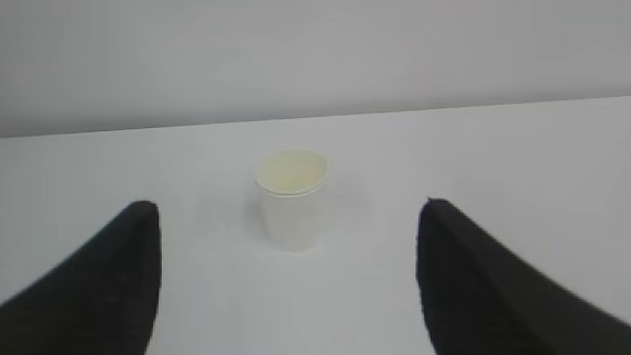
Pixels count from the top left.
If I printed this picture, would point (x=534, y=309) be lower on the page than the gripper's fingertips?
Yep.
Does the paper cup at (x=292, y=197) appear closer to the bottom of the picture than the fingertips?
Nope.
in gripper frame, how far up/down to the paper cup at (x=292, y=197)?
18.7 centimetres down.
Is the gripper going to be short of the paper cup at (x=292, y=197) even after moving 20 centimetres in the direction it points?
Yep.
